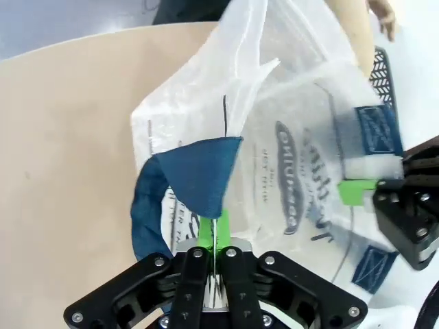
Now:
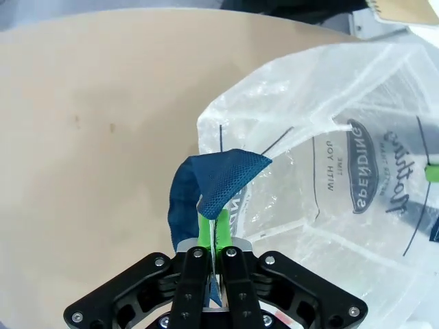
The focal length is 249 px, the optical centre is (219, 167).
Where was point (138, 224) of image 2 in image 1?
[71, 262]
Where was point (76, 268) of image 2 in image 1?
[31, 307]
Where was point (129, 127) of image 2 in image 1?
[42, 170]
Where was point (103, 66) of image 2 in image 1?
[10, 113]
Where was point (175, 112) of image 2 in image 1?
[81, 147]
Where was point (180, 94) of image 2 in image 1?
[84, 128]
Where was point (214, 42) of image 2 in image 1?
[112, 65]
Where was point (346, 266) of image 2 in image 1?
hidden
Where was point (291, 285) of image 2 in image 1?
on the gripper
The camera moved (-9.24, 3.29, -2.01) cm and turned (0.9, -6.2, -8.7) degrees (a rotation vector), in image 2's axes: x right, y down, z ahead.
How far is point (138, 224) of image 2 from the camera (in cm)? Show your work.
Match in image 1: (71, 262)
Lens distortion: too large to triangulate
Depth ~ 37.3 cm
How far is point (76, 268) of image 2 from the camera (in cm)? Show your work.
Match in image 1: (31, 307)
Lens distortion: too large to triangulate
Depth ~ 35.1 cm
